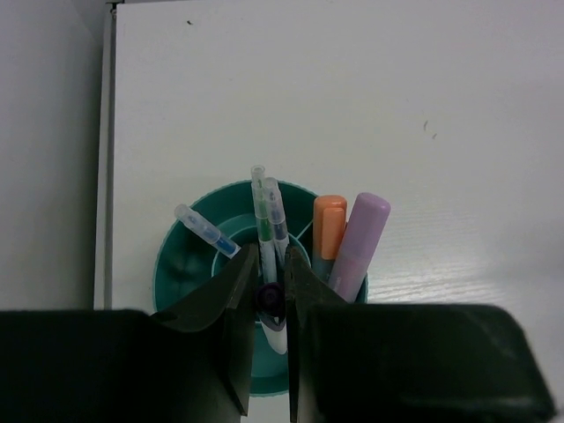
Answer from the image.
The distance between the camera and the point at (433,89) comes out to 0.414 m.
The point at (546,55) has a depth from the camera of 0.441 m.
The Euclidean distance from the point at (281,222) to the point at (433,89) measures 0.321 m.
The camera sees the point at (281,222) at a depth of 0.197 m.
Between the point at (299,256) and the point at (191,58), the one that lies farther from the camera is the point at (191,58).
